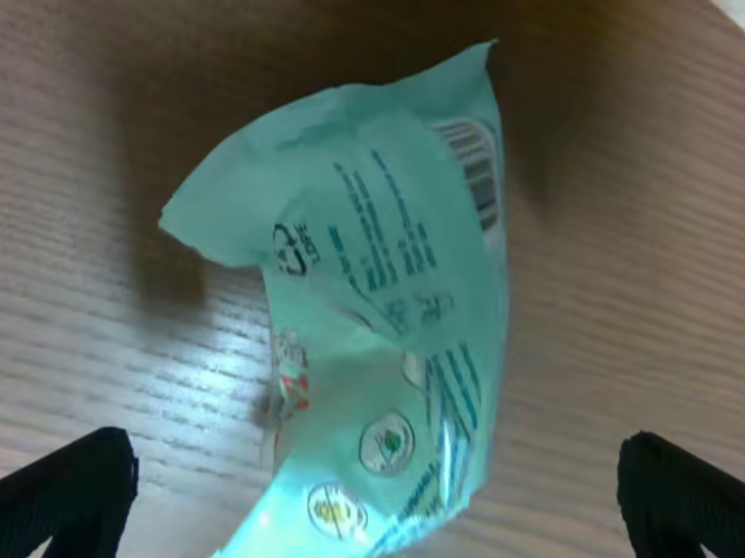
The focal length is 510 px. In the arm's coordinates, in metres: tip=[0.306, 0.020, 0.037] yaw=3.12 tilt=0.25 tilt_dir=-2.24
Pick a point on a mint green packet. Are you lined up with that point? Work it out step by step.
Mint green packet: pixel (345, 196)
Spot straight below the gripper: (363, 430)
Error right in the picture ≈ -0.003 m
Error up in the picture ≈ 0.048 m
Picture right, in the arm's axes = (cos(yaw), sin(yaw)) = (cos(3.12), sin(3.12)) = (-1.000, 0.022)
Picture up, in the arm's axes = (-sin(yaw), cos(yaw)) = (-0.022, -1.000)
Move = error right × picture right + error up × picture up = -0.003 × (-1.000, 0.022) + 0.048 × (-0.022, -1.000) = (0.002, -0.048) m
Target = tip + move = (0.306, 0.020) + (0.002, -0.048) = (0.308, -0.028) m
Distance to move = √(0.002² + (-0.048)²) = 0.048 m
Lined up (within 0.02 m)? 0.048 ≥ 0.02, so no
